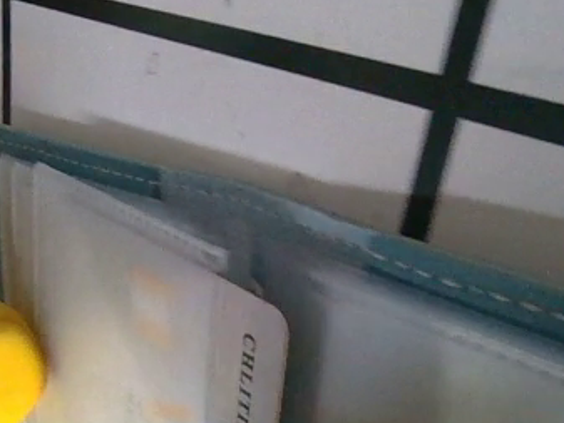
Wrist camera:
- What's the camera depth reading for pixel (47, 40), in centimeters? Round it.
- 13 centimetres
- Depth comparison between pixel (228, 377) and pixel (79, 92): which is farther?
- Pixel (79, 92)
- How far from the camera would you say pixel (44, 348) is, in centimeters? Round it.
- 13 centimetres
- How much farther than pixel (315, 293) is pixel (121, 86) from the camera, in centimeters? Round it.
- 3 centimetres
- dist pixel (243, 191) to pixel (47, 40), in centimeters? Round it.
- 6 centimetres
